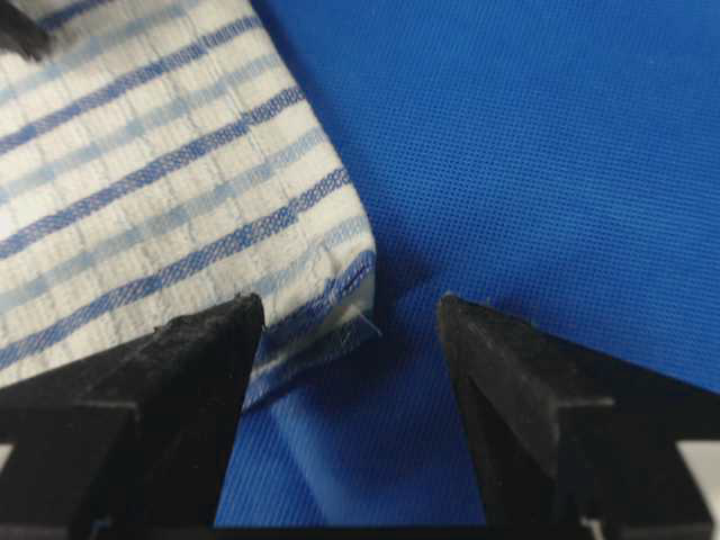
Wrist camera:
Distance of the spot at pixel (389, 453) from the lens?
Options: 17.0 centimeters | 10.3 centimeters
17.0 centimeters
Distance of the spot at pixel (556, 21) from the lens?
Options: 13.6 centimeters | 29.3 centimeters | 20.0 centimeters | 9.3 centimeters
20.0 centimeters
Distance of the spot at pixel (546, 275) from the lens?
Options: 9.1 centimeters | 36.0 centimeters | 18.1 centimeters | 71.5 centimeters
18.1 centimeters
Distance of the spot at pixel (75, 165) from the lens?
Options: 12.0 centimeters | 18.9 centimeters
18.9 centimeters
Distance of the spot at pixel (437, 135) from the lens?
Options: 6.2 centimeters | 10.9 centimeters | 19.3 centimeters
19.3 centimeters
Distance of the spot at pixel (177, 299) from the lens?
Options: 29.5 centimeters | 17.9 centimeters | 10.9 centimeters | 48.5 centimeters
17.9 centimeters
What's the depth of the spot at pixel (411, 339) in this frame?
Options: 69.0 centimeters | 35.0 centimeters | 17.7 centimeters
17.7 centimeters
